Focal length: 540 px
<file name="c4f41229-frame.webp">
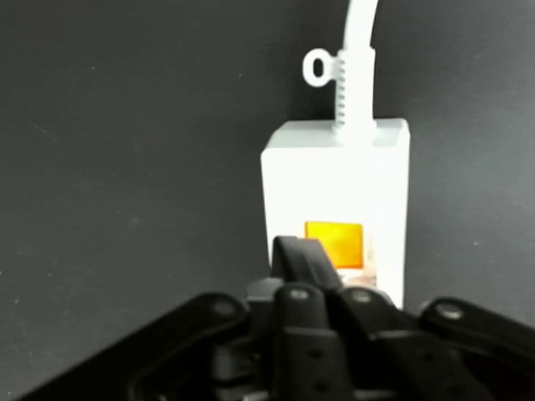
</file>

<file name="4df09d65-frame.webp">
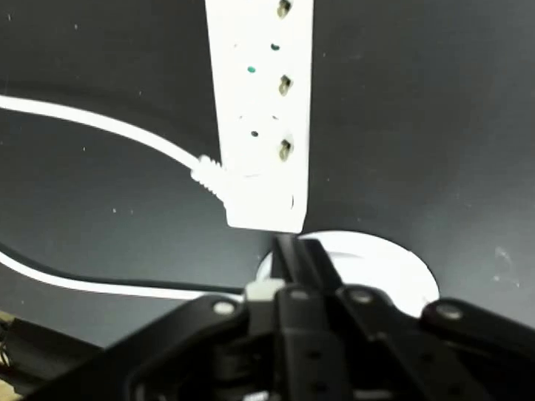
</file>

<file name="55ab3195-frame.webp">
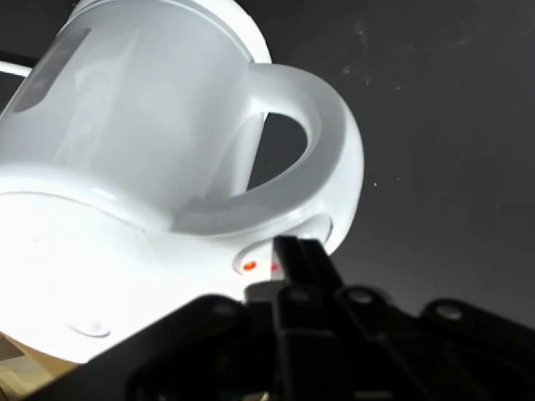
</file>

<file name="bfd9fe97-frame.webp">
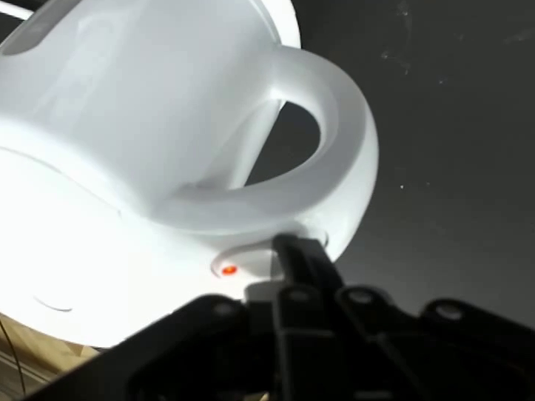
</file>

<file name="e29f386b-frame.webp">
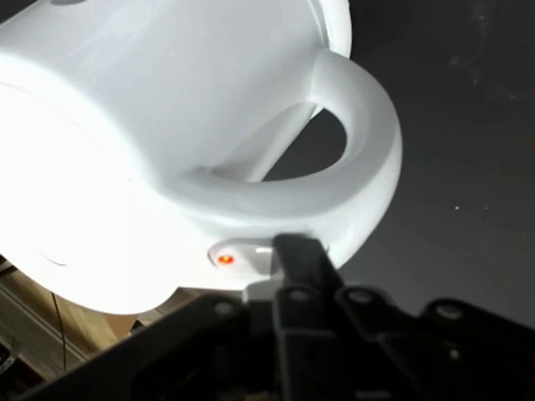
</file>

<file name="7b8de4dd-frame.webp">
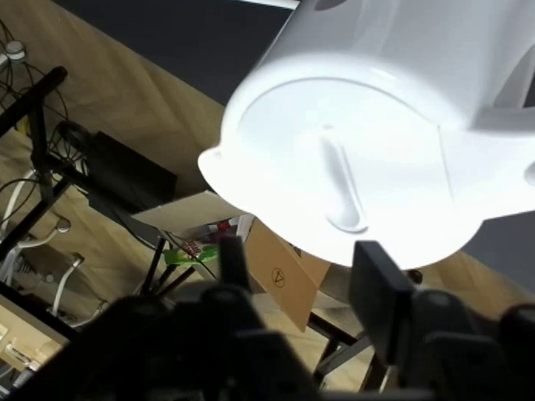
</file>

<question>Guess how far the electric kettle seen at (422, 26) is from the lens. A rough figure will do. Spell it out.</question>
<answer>Nine inches</answer>
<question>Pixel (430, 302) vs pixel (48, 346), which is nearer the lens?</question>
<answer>Pixel (430, 302)</answer>
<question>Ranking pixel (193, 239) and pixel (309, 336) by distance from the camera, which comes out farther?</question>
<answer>Pixel (309, 336)</answer>
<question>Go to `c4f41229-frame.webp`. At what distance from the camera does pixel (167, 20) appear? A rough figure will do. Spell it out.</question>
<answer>Nine inches</answer>
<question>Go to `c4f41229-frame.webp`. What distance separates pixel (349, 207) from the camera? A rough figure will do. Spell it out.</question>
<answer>Eight inches</answer>
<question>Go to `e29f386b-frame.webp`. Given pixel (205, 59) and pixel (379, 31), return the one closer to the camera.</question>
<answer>Pixel (205, 59)</answer>
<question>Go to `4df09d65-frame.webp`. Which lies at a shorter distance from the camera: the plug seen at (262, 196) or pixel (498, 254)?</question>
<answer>The plug seen at (262, 196)</answer>
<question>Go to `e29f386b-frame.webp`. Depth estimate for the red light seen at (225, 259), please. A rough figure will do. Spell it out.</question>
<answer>Seven inches</answer>
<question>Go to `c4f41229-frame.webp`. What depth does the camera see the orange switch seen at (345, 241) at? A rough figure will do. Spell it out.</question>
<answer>Eight inches</answer>
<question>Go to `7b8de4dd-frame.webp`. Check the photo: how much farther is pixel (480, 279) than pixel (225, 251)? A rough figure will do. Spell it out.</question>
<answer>Fifty-two inches</answer>
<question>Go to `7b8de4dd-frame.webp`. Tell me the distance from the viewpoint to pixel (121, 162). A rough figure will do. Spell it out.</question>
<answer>Seventy-eight inches</answer>
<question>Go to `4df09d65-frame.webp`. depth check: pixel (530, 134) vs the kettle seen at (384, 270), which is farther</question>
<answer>The kettle seen at (384, 270)</answer>
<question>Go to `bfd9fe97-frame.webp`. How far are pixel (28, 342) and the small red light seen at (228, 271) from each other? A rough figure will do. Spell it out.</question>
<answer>Ninety-eight inches</answer>
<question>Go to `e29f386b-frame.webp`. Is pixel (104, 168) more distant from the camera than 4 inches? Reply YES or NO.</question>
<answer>YES</answer>
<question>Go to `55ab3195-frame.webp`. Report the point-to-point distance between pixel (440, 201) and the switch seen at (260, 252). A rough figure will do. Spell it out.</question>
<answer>Nine inches</answer>
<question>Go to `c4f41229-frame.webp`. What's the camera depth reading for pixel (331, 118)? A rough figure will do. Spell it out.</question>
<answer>Nine inches</answer>
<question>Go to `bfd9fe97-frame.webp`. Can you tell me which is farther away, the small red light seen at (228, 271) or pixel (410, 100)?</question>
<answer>Pixel (410, 100)</answer>
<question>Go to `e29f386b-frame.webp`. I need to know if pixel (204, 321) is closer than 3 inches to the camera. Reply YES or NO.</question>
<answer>NO</answer>
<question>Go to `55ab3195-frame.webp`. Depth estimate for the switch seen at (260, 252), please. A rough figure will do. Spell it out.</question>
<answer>Eight inches</answer>
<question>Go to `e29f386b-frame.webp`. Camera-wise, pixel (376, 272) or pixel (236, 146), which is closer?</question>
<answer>Pixel (236, 146)</answer>
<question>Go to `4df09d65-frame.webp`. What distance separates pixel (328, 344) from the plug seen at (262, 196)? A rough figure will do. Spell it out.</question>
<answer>Nine inches</answer>
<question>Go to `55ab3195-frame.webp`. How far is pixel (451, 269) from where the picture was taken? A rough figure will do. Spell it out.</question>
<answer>Seventeen inches</answer>
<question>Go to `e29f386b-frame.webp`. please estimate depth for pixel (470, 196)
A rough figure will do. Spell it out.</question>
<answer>Thirteen inches</answer>
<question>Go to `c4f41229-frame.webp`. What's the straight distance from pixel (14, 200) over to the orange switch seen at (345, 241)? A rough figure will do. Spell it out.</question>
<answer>Seven inches</answer>
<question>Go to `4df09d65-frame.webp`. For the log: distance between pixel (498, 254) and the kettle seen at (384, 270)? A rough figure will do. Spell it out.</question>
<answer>Three inches</answer>
